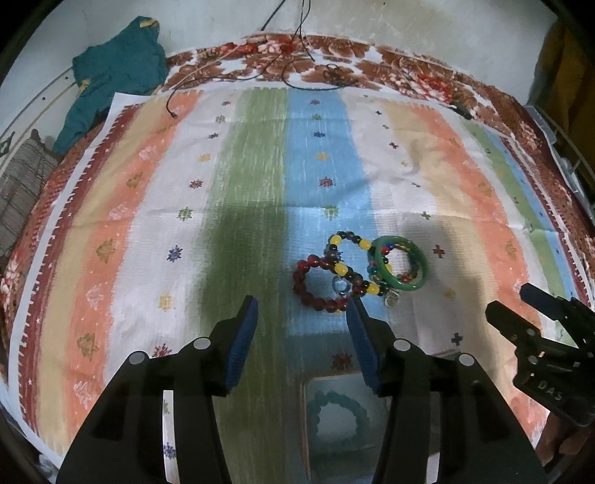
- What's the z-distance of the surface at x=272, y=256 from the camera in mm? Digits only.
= 249
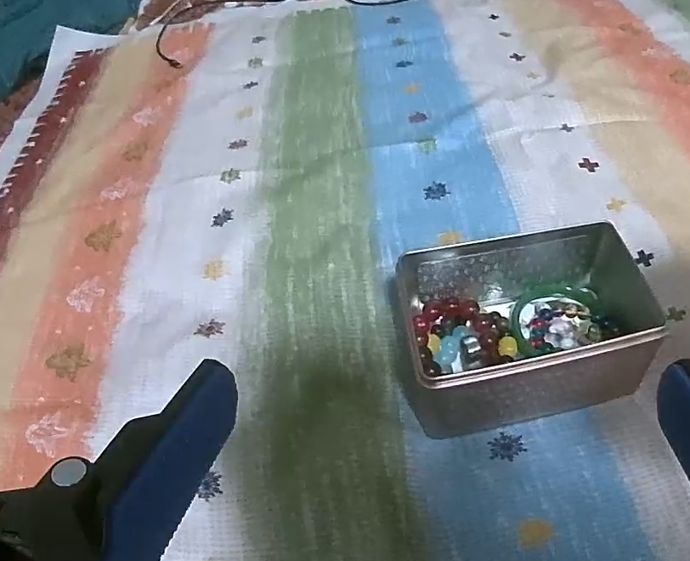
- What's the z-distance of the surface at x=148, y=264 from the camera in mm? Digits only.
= 425
